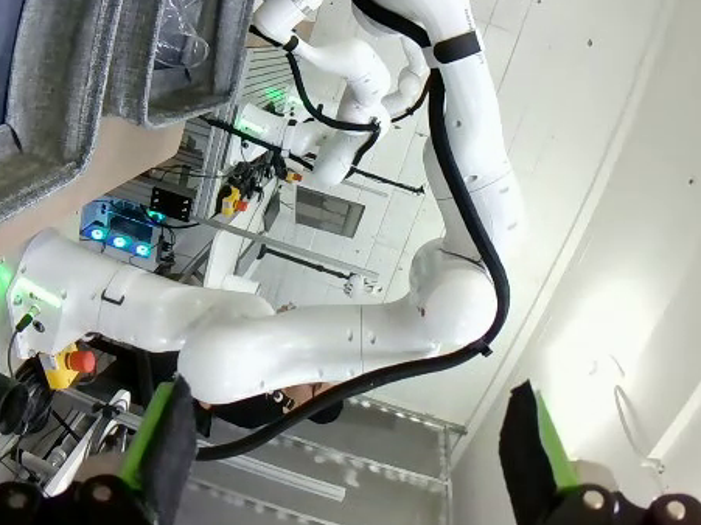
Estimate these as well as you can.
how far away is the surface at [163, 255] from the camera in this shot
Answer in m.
2.40 m
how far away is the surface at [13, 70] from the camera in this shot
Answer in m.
0.38 m
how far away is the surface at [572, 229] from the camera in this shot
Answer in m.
3.64 m
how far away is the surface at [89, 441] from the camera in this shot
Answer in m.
1.00 m
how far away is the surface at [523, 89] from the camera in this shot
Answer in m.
3.33 m
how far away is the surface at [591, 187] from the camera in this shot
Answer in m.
3.50 m
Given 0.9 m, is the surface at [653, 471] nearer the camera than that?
No
